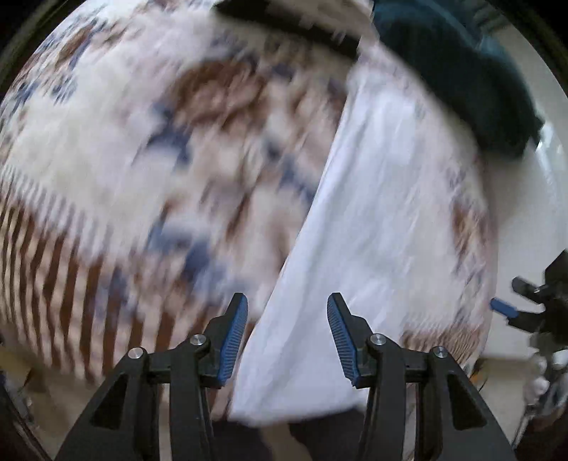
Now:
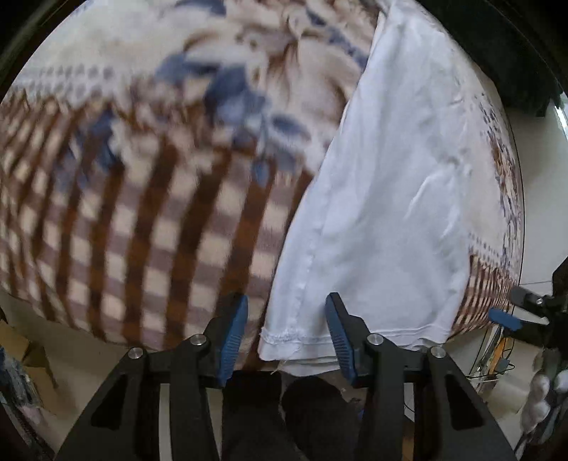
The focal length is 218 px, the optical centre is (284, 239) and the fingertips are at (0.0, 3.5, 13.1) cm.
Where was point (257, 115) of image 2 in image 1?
[222, 280]
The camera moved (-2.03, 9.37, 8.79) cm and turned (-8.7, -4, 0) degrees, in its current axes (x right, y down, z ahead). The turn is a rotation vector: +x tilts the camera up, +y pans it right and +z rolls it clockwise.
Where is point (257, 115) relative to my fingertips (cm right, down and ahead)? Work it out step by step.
Same point in image 1: (222, 280)
Lens distortion: too large to triangulate
Estimated depth ~ 12.1 cm
Right of the camera ~ -1.7 cm
Down from the camera ~ -7.9 cm
From the fingertips = (right, down, depth) - fingertips = (-1.7, -7.9, 12.1) - (0.0, 3.5, 13.1) = (-1.7, -11.4, -1.0) cm
Is that point where the fingertips would close? no
